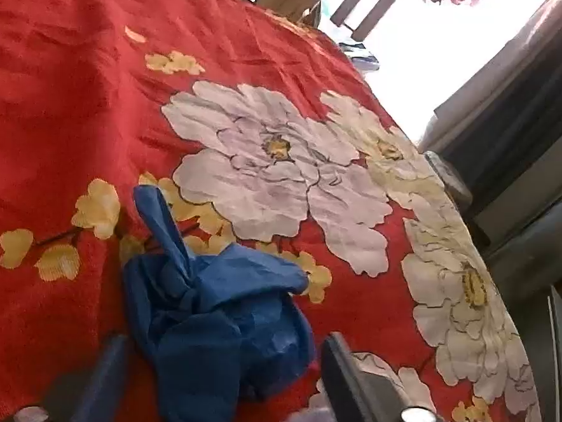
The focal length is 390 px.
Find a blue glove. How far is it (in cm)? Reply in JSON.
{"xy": [224, 335], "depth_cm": 11.6}
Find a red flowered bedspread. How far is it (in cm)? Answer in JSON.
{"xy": [12, 99], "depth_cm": 15.3}
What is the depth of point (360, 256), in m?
0.21
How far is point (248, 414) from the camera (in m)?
0.13
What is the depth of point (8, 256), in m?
0.11
